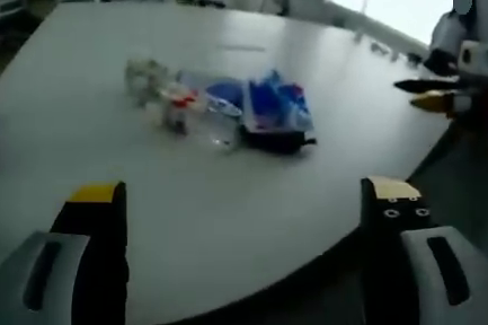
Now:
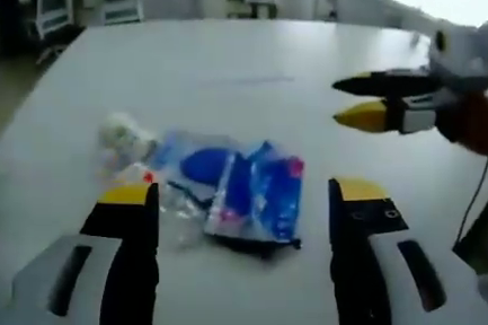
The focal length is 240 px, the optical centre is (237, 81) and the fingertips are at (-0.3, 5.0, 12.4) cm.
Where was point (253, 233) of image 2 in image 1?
[286, 128]
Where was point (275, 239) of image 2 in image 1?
[303, 132]
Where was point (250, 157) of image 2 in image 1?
[263, 82]
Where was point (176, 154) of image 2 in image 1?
[196, 86]
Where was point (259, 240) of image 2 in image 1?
[294, 131]
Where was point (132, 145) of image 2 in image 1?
[165, 73]
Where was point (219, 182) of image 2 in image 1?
[242, 101]
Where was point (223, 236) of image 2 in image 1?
[262, 133]
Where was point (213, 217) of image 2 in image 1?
[248, 121]
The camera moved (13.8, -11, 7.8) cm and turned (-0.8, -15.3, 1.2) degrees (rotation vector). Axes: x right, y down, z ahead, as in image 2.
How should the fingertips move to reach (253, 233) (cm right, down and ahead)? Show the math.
Match in image 1: (286, 128)
Lens distortion: too large to triangulate
Depth ≈ 22.5 cm
Right of the camera ≈ 1.8 cm
Down from the camera ≈ 16.6 cm
From the fingertips = (right, down, depth) - fingertips = (1.8, 16.6, 22.5) - (-0.3, 5.0, 12.4) = (2.1, 11.6, 10.1) cm
If I closed now, would that point be between the fingertips? no
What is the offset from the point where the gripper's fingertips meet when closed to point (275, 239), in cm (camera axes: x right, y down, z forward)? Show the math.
Match in image 1: (303, 132)
Lens distortion: too large to triangulate
Depth ≈ 21.6 cm
Right of the camera ≈ 4.1 cm
Down from the camera ≈ 17.0 cm
From the fingertips = (right, down, depth) - fingertips = (4.1, 17.0, 21.6) - (-0.3, 5.0, 12.4) = (4.4, 12.0, 9.2) cm
If I closed now, would that point be between the fingertips? no
